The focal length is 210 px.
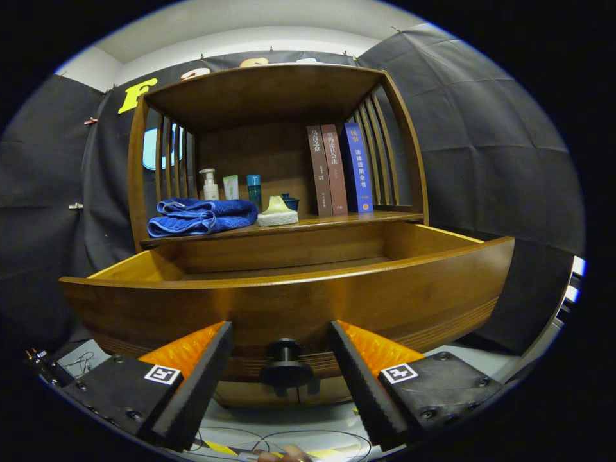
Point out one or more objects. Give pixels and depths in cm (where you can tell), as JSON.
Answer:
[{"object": "drawer", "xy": [285, 301], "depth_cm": 12.7}, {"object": "knob", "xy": [285, 367]}]

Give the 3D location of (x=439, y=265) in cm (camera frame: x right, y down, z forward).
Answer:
(10.4, 2.9, 13.9)

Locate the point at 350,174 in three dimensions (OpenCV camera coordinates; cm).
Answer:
(11.0, -16.5, 50.9)

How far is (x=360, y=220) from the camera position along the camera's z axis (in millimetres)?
336

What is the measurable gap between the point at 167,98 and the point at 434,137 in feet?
3.23

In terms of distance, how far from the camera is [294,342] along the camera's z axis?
0.13m

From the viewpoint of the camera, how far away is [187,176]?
20.94 inches

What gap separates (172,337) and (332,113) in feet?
2.40

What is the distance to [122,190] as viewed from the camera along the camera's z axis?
0.81m

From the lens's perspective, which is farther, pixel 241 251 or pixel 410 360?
pixel 241 251

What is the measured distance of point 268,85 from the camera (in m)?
0.37

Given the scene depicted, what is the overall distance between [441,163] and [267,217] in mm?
813

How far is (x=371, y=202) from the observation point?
504 millimetres

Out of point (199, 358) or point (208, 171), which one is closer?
point (199, 358)

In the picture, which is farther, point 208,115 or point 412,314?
point 208,115

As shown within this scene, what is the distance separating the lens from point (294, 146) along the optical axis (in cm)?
63.9

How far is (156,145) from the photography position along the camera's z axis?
35.9 centimetres

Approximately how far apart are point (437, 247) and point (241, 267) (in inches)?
15.91
